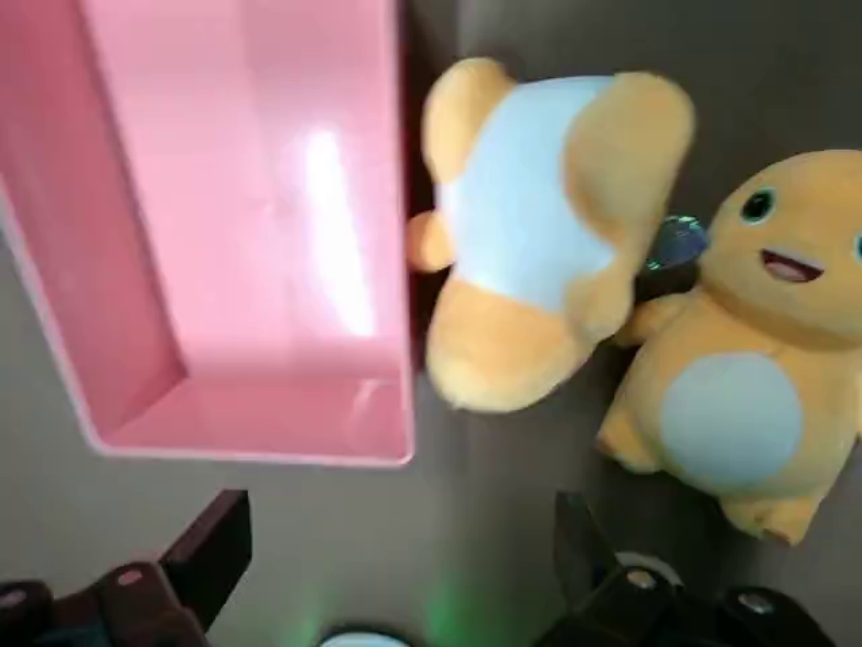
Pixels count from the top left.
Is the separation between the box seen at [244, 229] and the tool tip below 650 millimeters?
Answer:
Yep
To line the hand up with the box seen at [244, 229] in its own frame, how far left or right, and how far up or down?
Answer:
Left: 142 millimeters, up: 97 millimeters
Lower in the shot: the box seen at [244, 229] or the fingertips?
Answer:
The fingertips
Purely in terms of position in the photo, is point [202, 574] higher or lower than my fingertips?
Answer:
Lower
